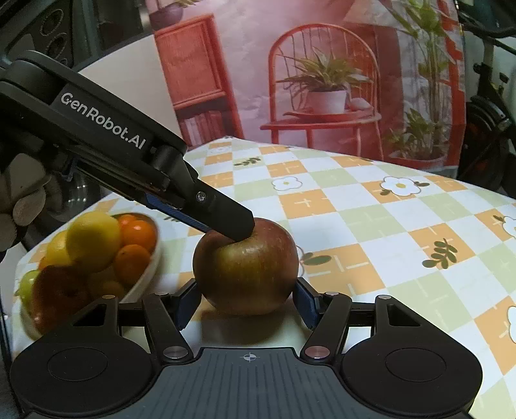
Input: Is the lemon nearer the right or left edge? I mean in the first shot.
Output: left
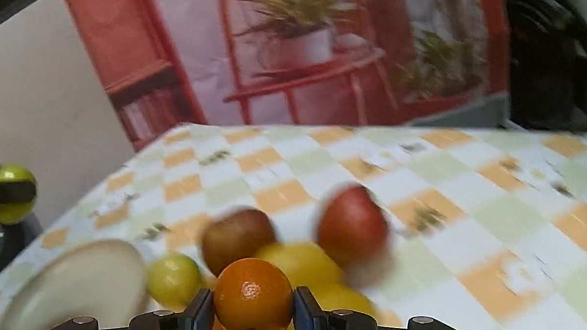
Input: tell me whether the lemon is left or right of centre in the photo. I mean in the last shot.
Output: left
